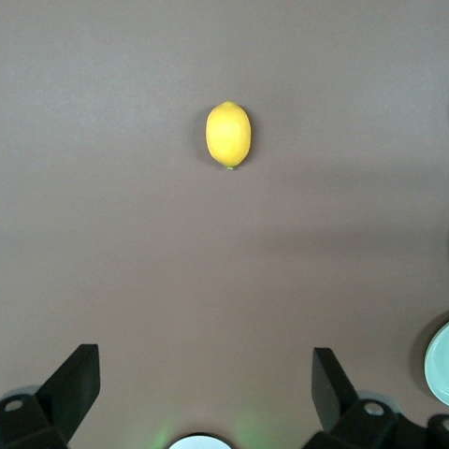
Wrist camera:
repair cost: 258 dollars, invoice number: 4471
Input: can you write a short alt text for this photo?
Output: a yellow lemon on a plain greyish surface, seen from above a black gripper.
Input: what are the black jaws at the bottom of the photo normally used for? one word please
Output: gripping
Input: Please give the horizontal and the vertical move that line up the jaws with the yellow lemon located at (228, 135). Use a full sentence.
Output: To face the yellow lemon located at (228, 135) head-on, the hand should translate 0.9 cm right and 15.8 cm up.
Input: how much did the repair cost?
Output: 258 dollars
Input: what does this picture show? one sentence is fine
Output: it shows a lemon lying on a bare grey-brown surface, with two black gripper fingers at the bottom and pale round shapes partly in view at the bottom and right edges.
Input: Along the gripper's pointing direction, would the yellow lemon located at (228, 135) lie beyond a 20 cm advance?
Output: yes
